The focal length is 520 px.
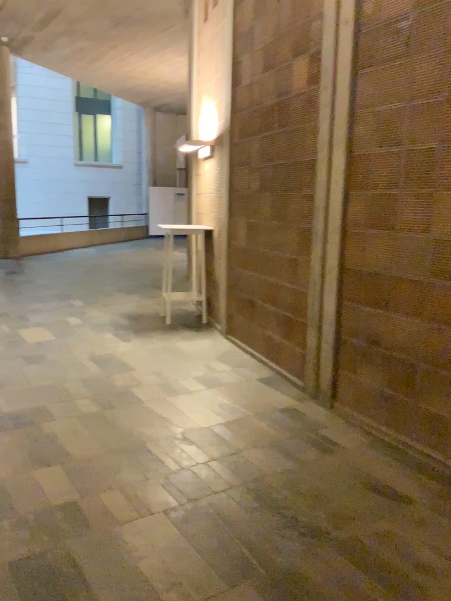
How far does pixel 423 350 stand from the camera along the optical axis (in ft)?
10.1

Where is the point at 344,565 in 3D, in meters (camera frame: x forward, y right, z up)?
(2.18, 0.50, -1.10)

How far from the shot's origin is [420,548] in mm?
2315

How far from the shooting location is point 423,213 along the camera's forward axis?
9.85 feet

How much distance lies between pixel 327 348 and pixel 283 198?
1308 millimetres

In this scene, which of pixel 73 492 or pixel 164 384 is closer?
pixel 73 492

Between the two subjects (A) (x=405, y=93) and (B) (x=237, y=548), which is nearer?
(B) (x=237, y=548)

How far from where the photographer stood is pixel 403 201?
3.13 metres

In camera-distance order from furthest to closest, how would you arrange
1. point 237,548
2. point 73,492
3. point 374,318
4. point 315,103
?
point 315,103 → point 374,318 → point 73,492 → point 237,548

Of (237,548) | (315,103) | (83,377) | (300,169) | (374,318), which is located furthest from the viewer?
(83,377)

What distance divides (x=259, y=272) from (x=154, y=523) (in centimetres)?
281

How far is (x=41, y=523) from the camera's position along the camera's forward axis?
2.40 meters

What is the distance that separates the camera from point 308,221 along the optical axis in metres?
3.97

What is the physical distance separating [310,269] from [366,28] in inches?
65.1

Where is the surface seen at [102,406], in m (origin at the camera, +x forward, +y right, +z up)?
(3.75, -0.88, -0.76)

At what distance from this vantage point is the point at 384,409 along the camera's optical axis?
3.39 metres

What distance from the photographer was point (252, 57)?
15.5 ft

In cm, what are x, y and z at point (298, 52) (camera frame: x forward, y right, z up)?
(401, 56, 191)

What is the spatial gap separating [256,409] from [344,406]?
63 cm

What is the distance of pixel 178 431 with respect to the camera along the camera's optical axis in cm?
340

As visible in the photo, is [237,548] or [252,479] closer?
[237,548]

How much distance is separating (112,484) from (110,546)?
0.49 m

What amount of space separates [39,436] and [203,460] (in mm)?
1066
